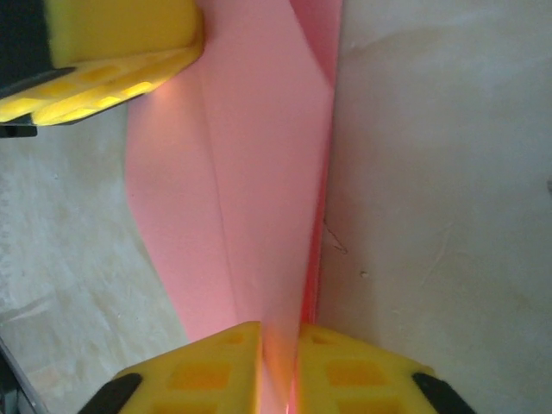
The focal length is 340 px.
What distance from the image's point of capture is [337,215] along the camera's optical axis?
87mm

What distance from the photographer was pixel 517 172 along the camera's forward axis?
0.205 feet

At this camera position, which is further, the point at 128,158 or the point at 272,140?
the point at 128,158

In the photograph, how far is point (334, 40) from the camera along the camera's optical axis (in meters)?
0.08

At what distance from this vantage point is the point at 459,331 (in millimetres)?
71

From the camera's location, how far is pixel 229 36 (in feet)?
0.34

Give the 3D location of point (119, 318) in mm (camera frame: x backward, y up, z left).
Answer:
(-165, -53, 77)

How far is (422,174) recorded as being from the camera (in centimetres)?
7.3

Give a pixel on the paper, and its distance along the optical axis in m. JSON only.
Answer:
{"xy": [251, 173], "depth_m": 0.103}

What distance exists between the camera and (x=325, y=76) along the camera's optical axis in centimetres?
8.5

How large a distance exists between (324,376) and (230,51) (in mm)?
93

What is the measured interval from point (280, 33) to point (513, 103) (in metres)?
0.06

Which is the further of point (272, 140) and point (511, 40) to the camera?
point (272, 140)

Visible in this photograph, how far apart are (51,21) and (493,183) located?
3.87 inches

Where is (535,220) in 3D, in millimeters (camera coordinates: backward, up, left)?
(-62, -2, -48)

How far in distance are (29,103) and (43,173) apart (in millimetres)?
155

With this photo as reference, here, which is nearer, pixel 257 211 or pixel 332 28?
pixel 332 28

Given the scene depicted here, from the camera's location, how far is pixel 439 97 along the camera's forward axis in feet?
0.23
